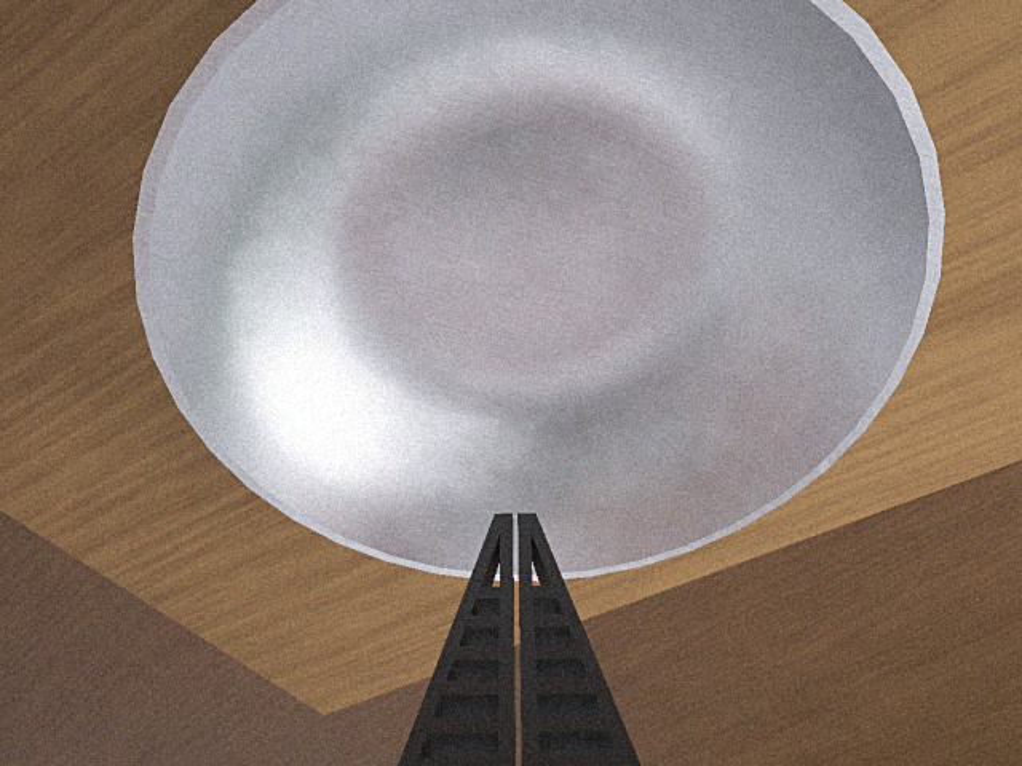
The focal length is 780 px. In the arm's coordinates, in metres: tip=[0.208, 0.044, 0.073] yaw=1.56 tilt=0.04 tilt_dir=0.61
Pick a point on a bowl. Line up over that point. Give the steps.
Bowl: at (537, 265)
Where the gripper would land: (506, 308)
Error right in the image ≈ 0.008 m
Error up in the image ≈ 0.013 m
Image right, in the arm's axes = (cos(yaw), sin(yaw)) = (cos(1.56), sin(1.56)) = (0.011, 1.000)
Image up, in the arm's axes = (-sin(yaw), cos(yaw)) = (-1.000, 0.011)
Move = error right × image right + error up × image up = 0.008 × (0.011, 1.000) + 0.013 × (-1.000, 0.011) = (-0.013, 0.008) m
Target = tip + move = (0.208, 0.044) + (-0.013, 0.008) = (0.195, 0.052) m
Length of the move = √((-0.013)² + 0.008²) = 0.015 m
Lined up before the move (within 0.02 m)? 0.015 < 0.02, so yes
